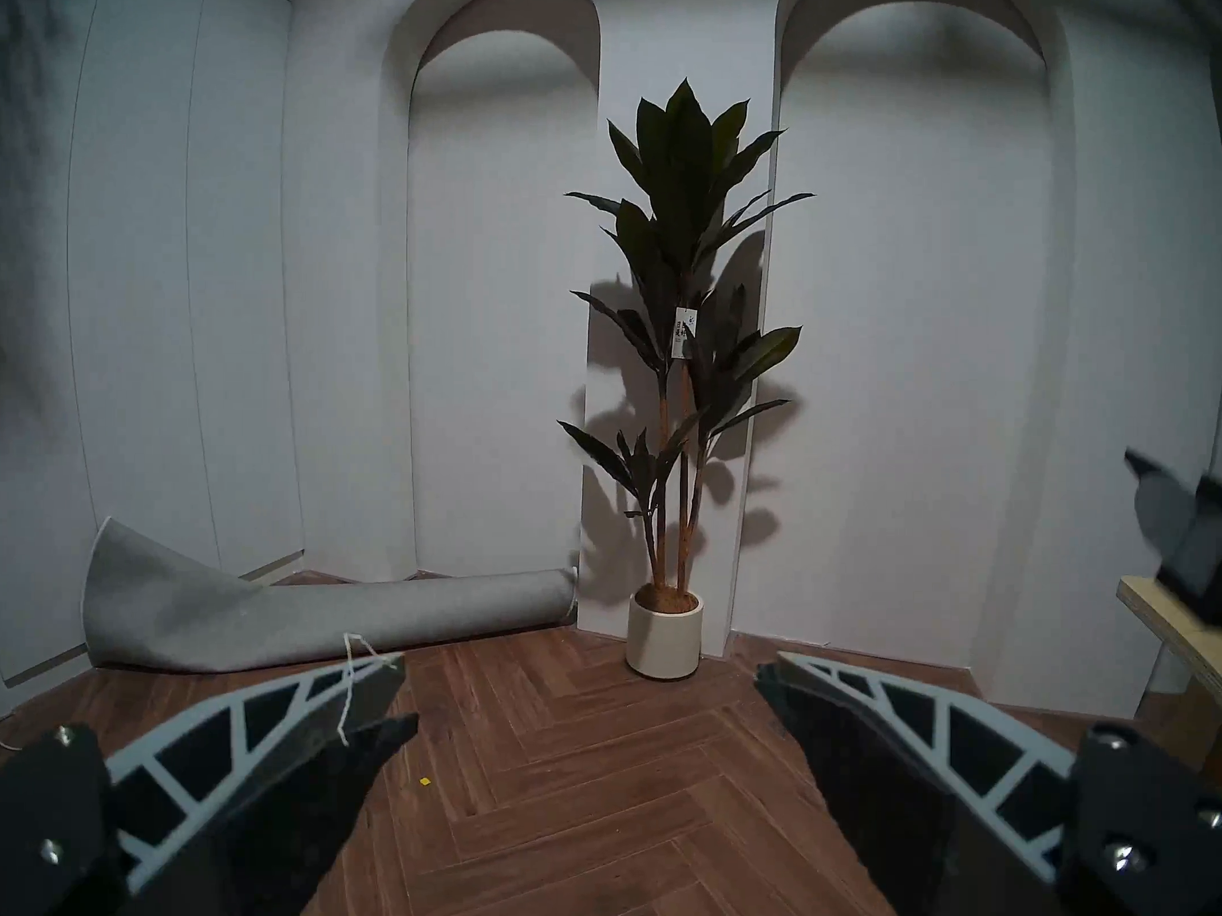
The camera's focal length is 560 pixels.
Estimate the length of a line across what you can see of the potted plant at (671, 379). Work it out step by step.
True size ≈ 144.8 cm
Edges: (643, 673), (699, 106)
Apparent size = √((699 − 643)² + (673 − 106)²) = 570 px
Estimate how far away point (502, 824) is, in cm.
107.2
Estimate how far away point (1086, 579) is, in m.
1.346
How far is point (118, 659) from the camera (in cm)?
144.4
